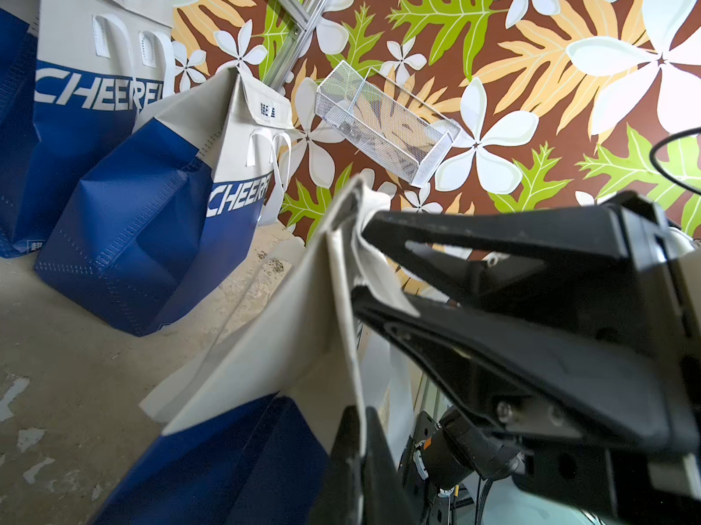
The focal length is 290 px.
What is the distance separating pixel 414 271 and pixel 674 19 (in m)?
0.742

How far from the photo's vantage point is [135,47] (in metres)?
0.315

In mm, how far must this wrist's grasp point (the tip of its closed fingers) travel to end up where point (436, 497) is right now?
417

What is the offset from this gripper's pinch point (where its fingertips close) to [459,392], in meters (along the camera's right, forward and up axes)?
(0.037, 0.014, 0.003)

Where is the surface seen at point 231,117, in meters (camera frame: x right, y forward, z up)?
(-0.095, 0.241, 0.110)

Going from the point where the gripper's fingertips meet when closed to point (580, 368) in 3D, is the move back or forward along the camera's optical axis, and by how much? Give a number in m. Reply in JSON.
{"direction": "back", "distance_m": 0.022}

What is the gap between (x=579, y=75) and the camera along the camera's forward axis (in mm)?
531

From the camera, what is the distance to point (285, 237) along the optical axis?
2.284ft

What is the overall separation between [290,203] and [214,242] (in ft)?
1.773

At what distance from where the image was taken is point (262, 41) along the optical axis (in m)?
0.688

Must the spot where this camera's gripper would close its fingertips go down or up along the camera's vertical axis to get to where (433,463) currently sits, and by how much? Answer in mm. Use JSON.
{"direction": "down", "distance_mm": 219}

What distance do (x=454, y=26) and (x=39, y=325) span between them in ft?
2.588

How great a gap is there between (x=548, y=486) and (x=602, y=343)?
60 mm

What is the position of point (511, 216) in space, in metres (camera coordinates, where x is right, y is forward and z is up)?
(0.053, 0.095, 0.014)

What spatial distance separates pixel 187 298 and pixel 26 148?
0.570ft

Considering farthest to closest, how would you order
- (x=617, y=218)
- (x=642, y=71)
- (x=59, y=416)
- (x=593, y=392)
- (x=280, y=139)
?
(x=642, y=71) > (x=280, y=139) > (x=59, y=416) > (x=617, y=218) > (x=593, y=392)

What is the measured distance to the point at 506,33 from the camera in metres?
0.569

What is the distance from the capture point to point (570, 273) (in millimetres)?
99

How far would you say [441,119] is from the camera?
637mm

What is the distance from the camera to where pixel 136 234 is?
0.282 meters

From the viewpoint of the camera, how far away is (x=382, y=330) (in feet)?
0.335

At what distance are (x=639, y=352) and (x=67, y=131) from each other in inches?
15.88

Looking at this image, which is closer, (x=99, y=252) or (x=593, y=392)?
(x=593, y=392)

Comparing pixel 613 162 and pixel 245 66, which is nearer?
pixel 613 162

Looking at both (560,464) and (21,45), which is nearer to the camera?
(560,464)

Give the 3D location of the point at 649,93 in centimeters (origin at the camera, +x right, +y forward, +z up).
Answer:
(53.1, 49.6, 28.2)

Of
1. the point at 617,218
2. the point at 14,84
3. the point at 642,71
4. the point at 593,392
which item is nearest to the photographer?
the point at 593,392
